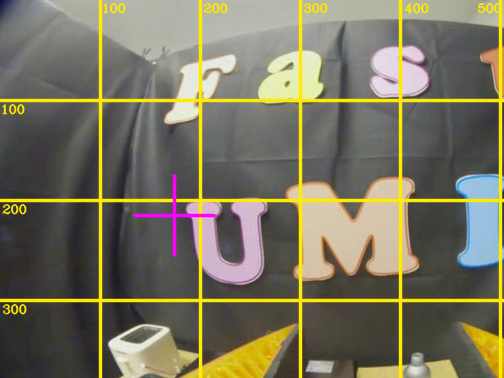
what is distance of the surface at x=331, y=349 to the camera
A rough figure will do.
75 centimetres
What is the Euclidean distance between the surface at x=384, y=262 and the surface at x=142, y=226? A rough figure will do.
86 centimetres
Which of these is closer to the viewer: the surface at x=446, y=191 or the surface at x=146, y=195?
the surface at x=446, y=191
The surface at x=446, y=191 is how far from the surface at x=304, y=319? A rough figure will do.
59 centimetres
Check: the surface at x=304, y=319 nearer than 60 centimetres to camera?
no
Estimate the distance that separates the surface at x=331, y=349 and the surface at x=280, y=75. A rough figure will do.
102 centimetres
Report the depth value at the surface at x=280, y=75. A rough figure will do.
96 centimetres
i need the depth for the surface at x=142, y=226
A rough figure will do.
108 centimetres
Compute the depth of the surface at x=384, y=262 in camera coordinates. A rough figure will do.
72 centimetres
